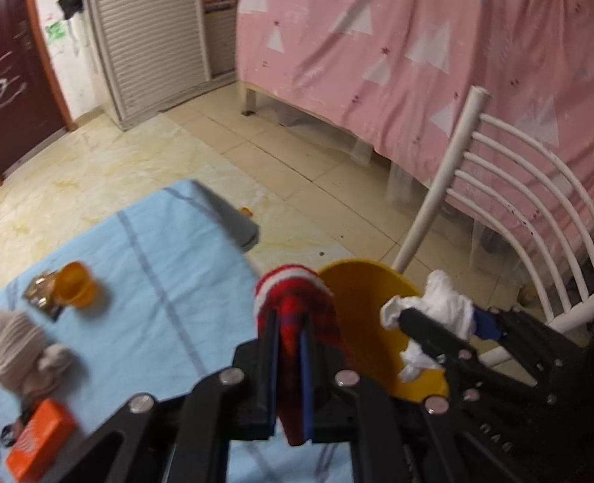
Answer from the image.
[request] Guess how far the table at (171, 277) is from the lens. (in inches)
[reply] About 8.8 in.
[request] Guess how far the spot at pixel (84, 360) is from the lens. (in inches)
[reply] About 6.8 in.
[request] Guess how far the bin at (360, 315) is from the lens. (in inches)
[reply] About 17.9 in.
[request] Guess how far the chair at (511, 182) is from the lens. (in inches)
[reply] About 13.1 in.
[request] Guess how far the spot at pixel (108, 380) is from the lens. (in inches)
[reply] About 6.5 in.
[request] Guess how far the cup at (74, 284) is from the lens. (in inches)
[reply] About 7.8 in.
